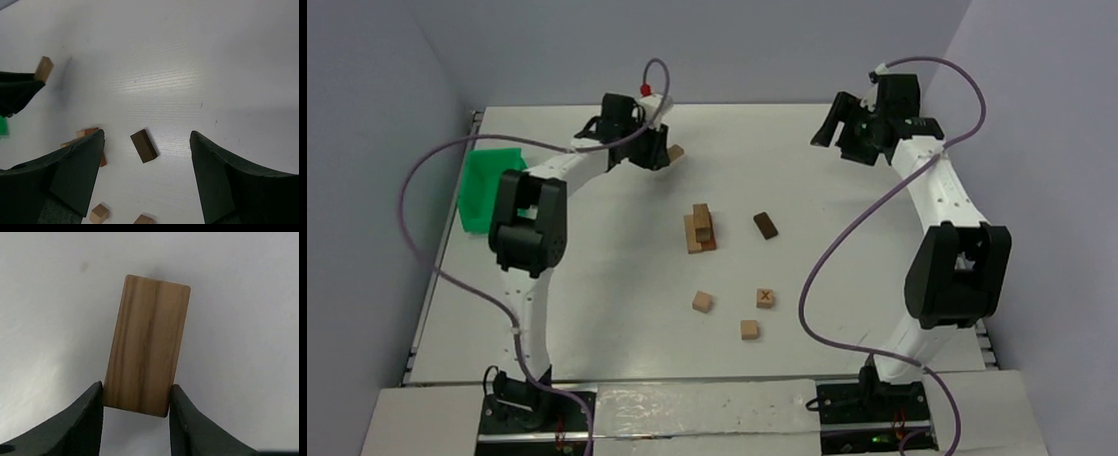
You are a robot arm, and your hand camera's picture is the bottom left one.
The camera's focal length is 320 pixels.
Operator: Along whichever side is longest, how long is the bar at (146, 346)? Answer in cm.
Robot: 5 cm
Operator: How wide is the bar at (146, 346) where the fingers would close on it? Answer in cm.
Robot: 3 cm
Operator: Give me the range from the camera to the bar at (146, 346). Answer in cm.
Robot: 13 cm
